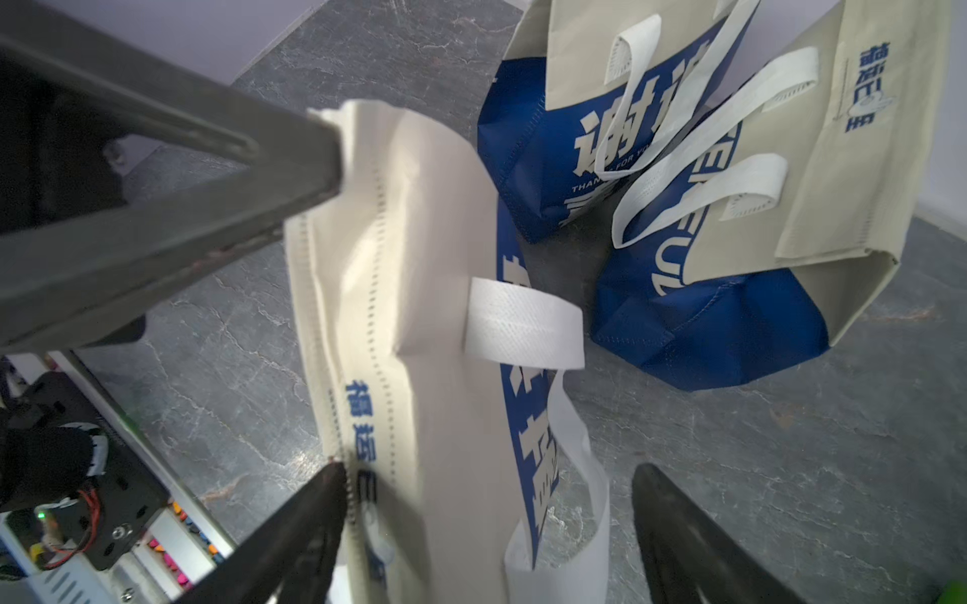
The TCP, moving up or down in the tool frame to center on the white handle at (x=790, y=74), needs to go 10.7 cm up.
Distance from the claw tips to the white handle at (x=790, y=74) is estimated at 26.6 cm.
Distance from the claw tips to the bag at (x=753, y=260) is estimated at 15.8 cm.
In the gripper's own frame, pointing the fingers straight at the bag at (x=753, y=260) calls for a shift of 12.7 cm right and 2.8 cm up.
